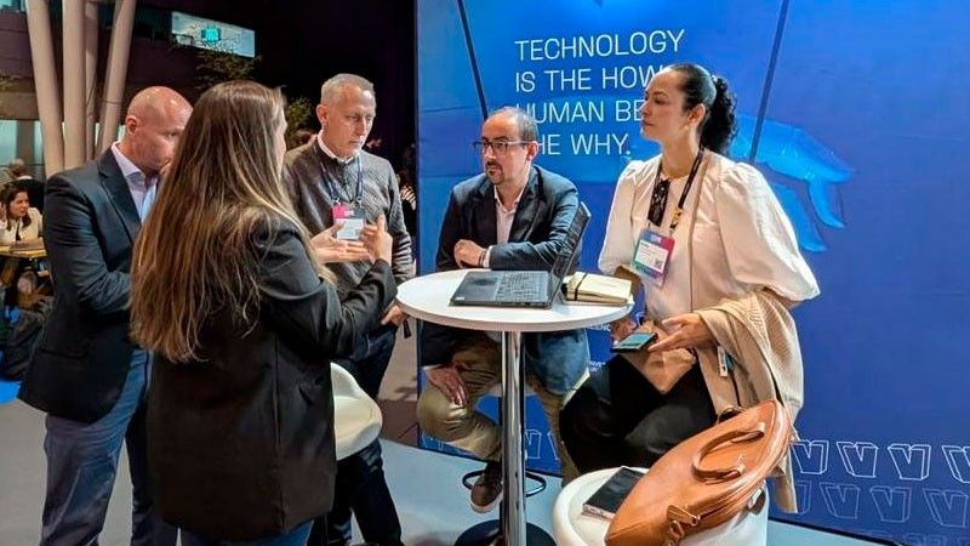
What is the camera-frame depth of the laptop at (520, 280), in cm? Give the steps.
Edge pixels: (450, 303), (589, 214)
Real size parallel to the image plane ≈ 40.9 cm
Apparent size = √((589 − 450)² + (303 − 214)²) = 165 px
Focal length ≈ 740 px
Distance from the camera = focal length × real size ÷ apparent size = 740 × 40.9 ÷ 165 = 183.4 cm
